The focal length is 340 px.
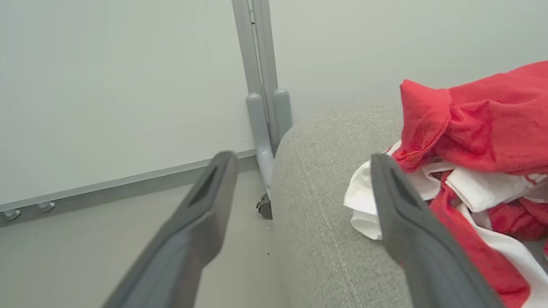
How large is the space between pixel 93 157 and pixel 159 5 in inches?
15.56

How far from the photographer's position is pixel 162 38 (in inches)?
27.71

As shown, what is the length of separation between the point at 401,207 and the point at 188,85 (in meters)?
0.740

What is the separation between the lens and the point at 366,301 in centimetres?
25.3

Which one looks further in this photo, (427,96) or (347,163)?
(347,163)

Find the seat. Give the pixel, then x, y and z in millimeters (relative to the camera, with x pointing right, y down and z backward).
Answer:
[346, 300], at (57, 114, -265)

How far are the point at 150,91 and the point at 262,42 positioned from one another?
0.275m

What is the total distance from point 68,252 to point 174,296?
0.863m

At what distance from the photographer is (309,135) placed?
0.442m

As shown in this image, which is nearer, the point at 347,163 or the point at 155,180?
the point at 347,163

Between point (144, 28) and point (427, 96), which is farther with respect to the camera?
point (144, 28)

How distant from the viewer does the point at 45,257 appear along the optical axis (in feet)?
2.557

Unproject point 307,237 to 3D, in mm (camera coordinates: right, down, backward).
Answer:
(34, 83, -338)

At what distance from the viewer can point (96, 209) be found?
891mm

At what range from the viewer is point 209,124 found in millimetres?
832

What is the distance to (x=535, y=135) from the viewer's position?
19.7 cm

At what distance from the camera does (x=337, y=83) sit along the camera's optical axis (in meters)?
0.836

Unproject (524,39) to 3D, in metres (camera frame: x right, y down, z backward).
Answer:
(0.693, -0.316, -0.864)
